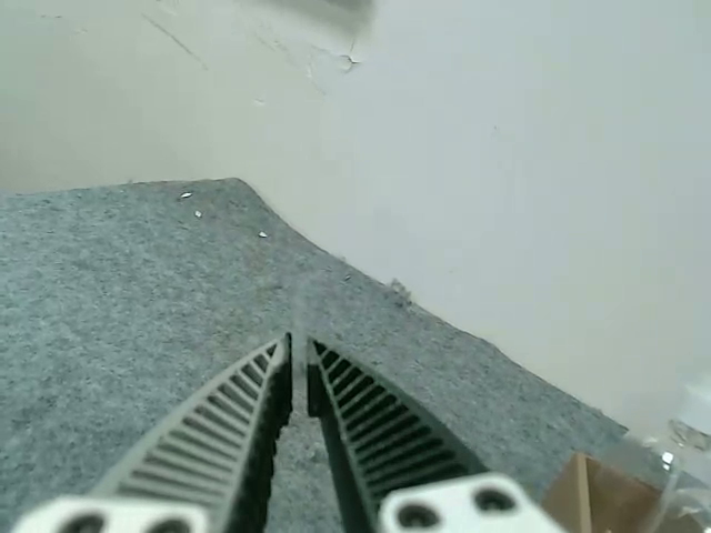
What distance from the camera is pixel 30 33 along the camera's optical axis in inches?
29.65

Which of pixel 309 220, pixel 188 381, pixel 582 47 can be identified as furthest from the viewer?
pixel 309 220

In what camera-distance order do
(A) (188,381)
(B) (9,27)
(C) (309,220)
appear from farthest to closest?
1. (B) (9,27)
2. (C) (309,220)
3. (A) (188,381)

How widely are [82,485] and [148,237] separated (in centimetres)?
19.4

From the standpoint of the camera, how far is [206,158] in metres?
0.65

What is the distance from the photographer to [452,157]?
474mm

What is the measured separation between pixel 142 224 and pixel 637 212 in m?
0.38

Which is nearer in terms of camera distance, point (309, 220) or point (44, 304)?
point (44, 304)

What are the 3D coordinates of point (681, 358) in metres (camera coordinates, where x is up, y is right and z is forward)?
(-0.071, 0.270, 0.415)

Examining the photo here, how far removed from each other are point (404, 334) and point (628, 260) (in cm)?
20.5

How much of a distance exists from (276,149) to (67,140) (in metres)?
0.43

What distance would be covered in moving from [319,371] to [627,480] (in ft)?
0.76

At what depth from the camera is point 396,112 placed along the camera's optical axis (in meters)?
0.49

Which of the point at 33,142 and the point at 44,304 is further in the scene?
the point at 33,142

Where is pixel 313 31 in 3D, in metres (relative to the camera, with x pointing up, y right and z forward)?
(0.245, -0.041, 0.514)

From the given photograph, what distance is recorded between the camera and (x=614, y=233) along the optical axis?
0.42 metres

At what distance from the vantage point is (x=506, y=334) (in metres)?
0.49

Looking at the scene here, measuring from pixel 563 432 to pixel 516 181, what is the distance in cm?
21.3

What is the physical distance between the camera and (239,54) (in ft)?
1.88

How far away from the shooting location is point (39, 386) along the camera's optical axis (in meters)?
0.24

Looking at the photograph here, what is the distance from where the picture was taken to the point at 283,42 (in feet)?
1.76

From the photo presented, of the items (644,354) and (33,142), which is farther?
(33,142)

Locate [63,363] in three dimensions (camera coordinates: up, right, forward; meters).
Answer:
(-0.046, -0.146, 0.254)
